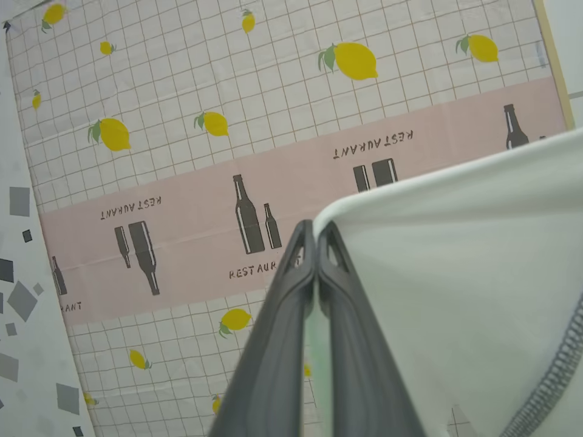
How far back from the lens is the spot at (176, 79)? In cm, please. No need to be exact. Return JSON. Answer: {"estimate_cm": 72}
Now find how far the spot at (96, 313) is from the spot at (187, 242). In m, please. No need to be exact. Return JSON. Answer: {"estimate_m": 0.36}
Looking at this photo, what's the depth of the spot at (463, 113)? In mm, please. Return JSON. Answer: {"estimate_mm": 592}
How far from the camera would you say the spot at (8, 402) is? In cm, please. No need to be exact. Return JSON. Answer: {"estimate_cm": 96}
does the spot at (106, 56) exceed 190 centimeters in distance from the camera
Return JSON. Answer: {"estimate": false}
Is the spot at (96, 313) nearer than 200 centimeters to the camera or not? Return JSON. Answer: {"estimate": true}
